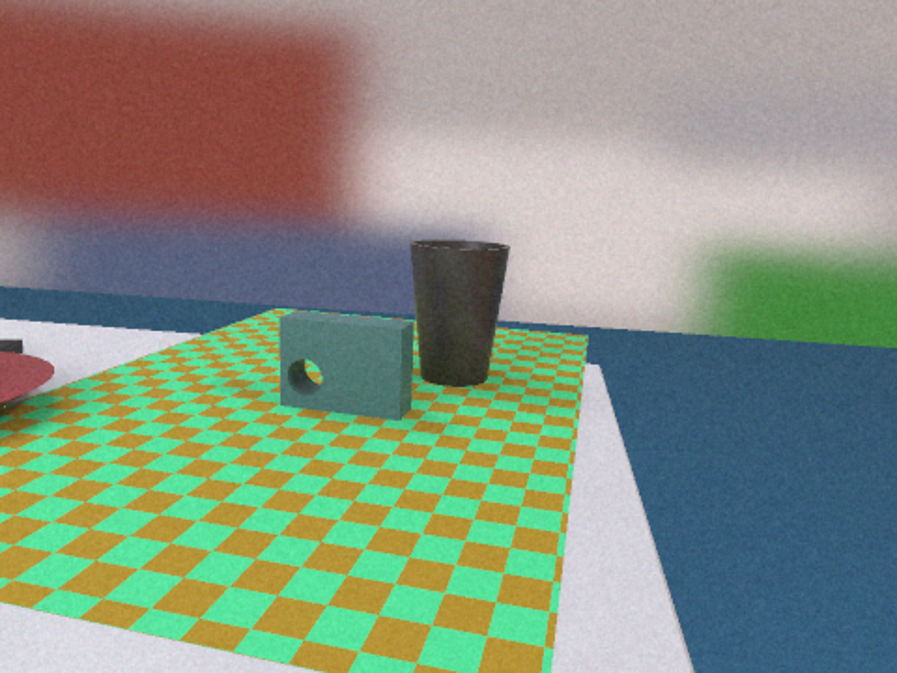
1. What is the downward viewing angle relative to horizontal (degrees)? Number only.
13
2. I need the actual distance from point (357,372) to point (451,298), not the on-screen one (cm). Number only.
9.8
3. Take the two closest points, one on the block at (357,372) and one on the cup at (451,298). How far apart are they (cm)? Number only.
5.2
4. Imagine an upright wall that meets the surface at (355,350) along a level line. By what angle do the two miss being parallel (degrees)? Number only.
0
